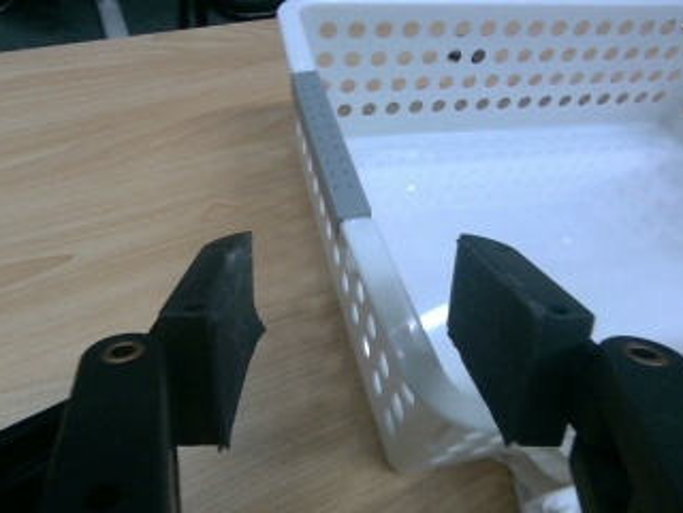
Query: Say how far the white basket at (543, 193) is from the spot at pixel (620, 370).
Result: 239 mm
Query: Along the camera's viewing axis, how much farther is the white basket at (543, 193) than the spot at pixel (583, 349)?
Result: 209 mm
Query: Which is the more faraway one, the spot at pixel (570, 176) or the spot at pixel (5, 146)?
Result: the spot at pixel (570, 176)
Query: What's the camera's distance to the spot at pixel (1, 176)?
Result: 233 mm
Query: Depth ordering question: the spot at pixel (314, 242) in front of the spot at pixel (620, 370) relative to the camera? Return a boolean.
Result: false
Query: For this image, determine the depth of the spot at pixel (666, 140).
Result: 331 mm
